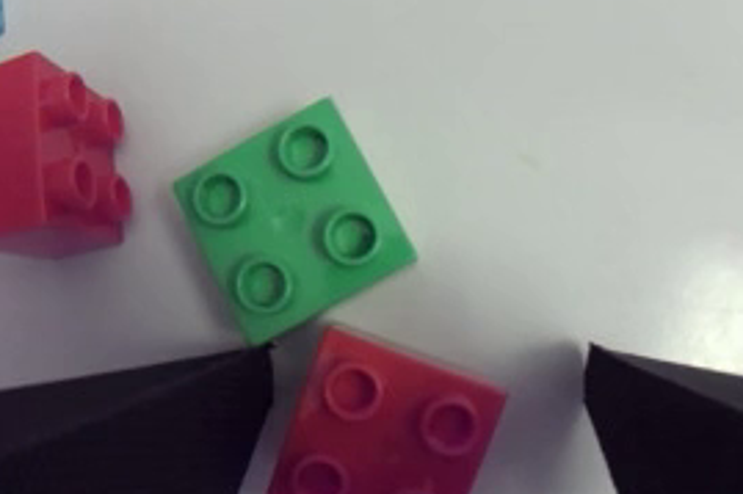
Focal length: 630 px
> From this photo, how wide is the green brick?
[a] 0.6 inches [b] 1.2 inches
[b] 1.2 inches
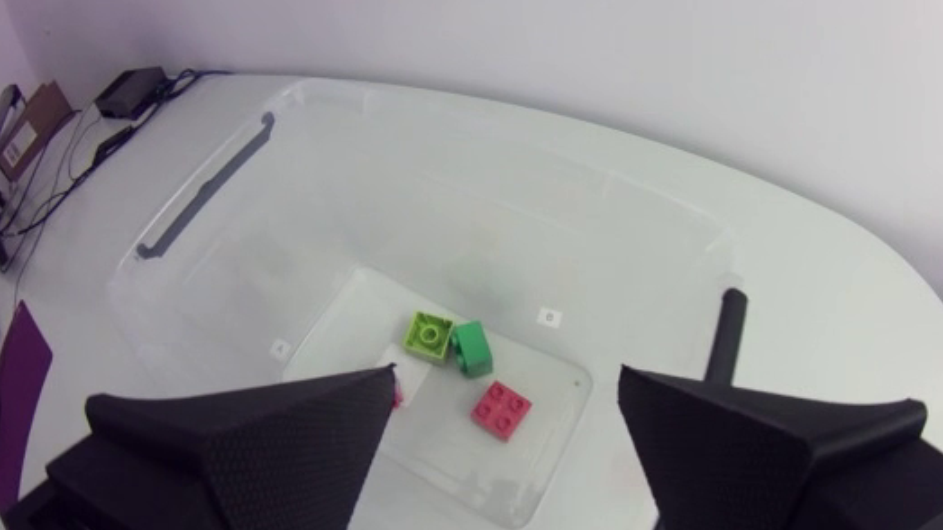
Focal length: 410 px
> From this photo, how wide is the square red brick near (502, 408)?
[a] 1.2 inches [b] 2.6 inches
[a] 1.2 inches
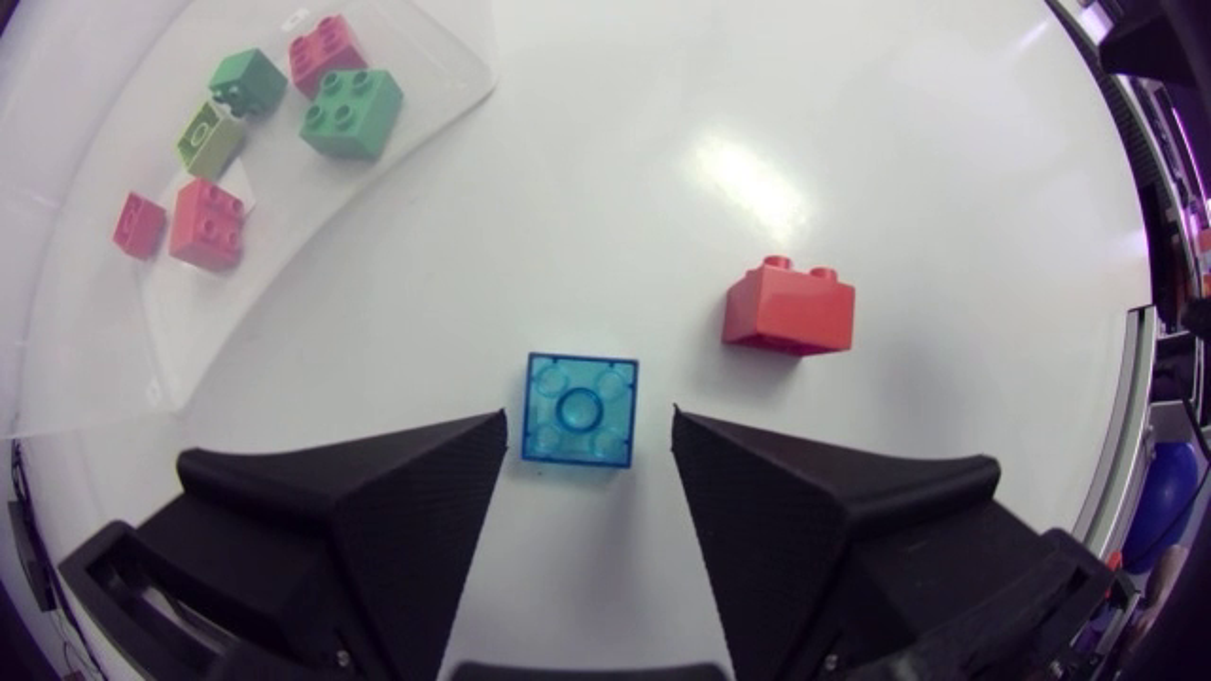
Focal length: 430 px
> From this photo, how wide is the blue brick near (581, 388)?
1.2 inches
